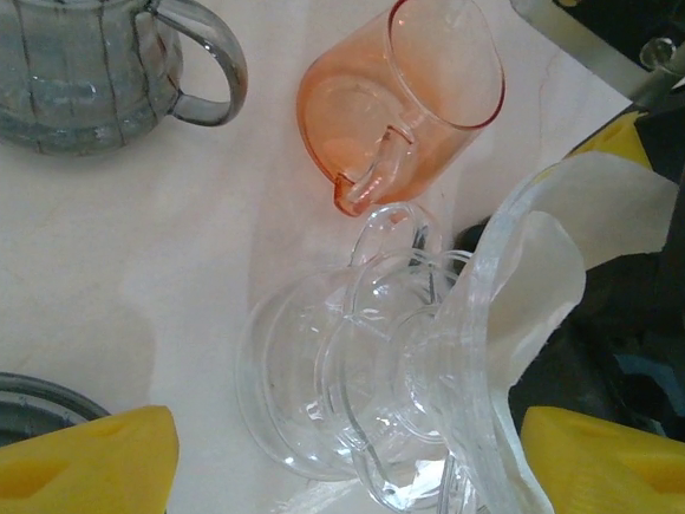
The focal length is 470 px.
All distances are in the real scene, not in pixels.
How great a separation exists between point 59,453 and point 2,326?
6.14 inches

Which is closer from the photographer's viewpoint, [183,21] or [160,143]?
[183,21]

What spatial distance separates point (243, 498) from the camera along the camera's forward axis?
0.726 ft

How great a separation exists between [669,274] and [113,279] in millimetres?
213

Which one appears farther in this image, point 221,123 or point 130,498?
point 221,123

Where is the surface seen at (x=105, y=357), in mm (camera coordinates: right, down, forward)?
(-107, 45, 207)

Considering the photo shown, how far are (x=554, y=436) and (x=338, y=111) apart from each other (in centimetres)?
21.9

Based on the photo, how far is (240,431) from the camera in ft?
0.746

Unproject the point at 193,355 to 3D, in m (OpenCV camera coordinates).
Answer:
(-0.073, 0.048, 0.225)

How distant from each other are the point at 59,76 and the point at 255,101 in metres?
0.115

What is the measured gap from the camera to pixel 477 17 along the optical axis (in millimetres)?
249

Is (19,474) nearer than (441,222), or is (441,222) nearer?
(19,474)

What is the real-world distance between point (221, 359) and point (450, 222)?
17.8 cm

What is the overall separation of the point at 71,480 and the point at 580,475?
0.075 m

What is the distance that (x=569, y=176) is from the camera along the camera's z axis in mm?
113

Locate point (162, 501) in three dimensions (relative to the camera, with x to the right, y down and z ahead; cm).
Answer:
(-3.5, 4.7, 8.9)

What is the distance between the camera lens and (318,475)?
9.46 inches

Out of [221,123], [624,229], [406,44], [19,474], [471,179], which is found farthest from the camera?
[471,179]

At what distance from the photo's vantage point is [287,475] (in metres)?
0.233

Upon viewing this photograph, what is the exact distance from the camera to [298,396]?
0.244m

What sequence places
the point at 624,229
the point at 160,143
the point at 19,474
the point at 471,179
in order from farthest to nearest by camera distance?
1. the point at 471,179
2. the point at 160,143
3. the point at 624,229
4. the point at 19,474

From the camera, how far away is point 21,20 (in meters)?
0.152

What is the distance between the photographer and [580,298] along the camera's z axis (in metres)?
0.101
